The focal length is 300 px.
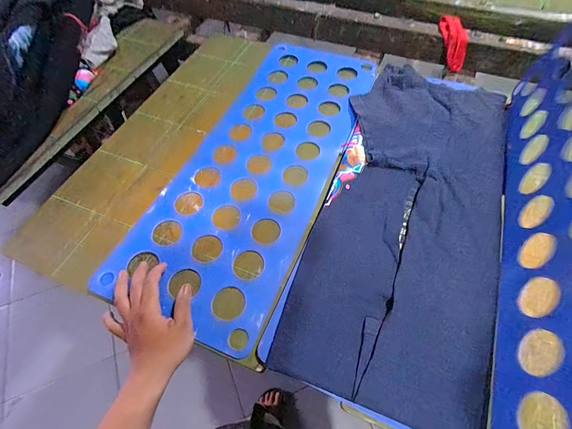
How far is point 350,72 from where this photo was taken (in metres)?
0.595

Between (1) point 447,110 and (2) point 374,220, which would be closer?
(2) point 374,220

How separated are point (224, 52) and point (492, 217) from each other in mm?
581

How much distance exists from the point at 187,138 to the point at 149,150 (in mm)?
64

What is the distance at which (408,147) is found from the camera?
46.6 centimetres

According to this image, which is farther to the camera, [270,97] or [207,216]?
[270,97]

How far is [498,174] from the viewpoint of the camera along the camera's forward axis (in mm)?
435

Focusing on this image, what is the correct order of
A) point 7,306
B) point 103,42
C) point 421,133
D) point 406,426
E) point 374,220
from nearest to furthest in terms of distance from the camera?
1. point 406,426
2. point 374,220
3. point 421,133
4. point 103,42
5. point 7,306

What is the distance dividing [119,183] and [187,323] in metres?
0.263

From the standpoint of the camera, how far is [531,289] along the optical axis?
0.296 metres

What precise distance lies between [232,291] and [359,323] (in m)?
0.156

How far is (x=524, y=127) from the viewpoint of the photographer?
1.428 feet

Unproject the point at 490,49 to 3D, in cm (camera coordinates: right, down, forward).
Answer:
(39.6, -31.8, 58.7)

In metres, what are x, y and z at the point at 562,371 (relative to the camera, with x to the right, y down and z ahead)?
(0.221, 0.126, 0.237)

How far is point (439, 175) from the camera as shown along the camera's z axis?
1.428ft

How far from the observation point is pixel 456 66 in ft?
1.979

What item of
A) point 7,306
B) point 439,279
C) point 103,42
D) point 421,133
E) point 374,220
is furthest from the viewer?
point 7,306

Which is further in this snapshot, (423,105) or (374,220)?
(423,105)

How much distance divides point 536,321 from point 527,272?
5.8 cm

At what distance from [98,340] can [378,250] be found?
1.511 metres

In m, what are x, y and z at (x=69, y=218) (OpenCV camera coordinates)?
(-0.307, 0.006, 0.436)

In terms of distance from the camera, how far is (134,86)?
0.646 metres

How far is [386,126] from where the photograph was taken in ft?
1.619
